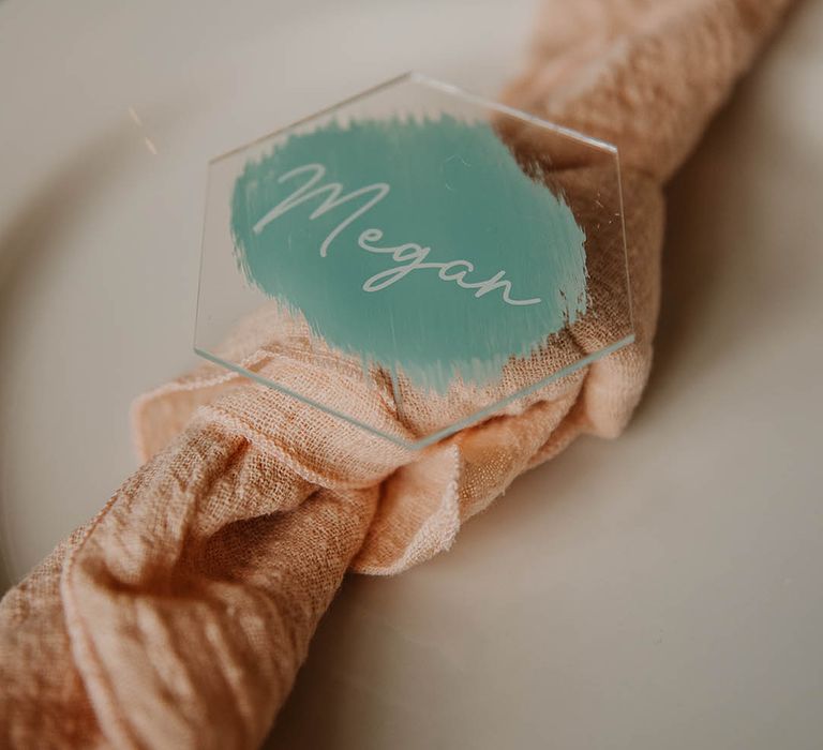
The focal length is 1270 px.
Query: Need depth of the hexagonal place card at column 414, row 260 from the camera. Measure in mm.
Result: 222 mm
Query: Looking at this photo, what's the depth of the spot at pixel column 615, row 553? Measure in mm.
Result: 253 mm
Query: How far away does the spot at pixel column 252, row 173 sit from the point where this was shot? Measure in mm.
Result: 240 mm
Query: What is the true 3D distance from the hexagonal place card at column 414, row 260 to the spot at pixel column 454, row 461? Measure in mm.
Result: 38 mm
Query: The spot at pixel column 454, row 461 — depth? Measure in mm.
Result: 232 mm
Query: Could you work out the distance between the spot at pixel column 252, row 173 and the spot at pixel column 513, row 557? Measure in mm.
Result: 91 mm
